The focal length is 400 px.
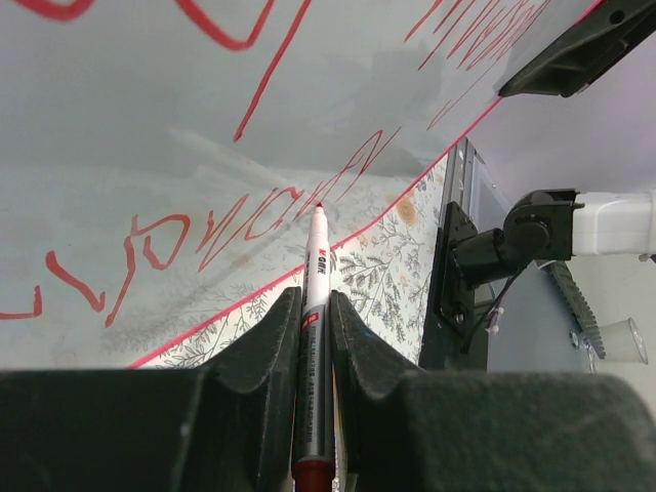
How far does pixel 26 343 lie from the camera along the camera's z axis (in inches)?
4.23

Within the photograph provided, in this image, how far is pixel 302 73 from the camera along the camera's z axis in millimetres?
91

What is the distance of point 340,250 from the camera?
1.212ft

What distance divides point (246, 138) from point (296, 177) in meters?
0.047

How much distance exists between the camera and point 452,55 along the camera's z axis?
0.151 meters

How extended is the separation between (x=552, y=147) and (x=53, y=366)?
76.1 centimetres

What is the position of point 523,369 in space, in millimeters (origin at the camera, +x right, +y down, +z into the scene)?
(291, 171, 570)

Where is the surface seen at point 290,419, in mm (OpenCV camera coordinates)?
(-7, 38, 89)

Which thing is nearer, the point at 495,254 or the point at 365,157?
the point at 365,157

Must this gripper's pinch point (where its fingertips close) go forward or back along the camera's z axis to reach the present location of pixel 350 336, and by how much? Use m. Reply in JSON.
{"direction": "back", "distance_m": 0.054}

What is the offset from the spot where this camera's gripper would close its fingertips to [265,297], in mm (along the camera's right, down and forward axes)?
(-38, 17, 142)

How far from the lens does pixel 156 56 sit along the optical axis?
6.0 centimetres

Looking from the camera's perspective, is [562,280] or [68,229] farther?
[562,280]

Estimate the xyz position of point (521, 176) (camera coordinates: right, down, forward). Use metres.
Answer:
(0.371, -0.134, 0.736)

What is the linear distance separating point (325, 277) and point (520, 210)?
36.2cm

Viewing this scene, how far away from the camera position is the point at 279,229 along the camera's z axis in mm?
182

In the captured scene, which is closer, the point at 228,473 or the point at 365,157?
the point at 228,473

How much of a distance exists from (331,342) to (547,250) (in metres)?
0.401

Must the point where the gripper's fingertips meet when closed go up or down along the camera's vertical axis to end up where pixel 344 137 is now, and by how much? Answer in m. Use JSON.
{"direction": "up", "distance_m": 0.058}

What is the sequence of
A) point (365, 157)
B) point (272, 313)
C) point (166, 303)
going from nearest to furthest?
point (272, 313) < point (166, 303) < point (365, 157)

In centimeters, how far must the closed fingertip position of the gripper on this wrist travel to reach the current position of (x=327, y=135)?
5.8

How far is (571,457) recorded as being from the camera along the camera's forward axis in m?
0.030

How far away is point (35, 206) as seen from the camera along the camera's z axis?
6.8cm

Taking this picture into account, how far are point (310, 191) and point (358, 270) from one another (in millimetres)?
219

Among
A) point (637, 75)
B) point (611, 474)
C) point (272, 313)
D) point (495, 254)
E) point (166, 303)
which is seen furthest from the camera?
point (637, 75)

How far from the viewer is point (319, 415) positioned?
0.096 m

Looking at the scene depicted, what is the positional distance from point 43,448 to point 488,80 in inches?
10.05
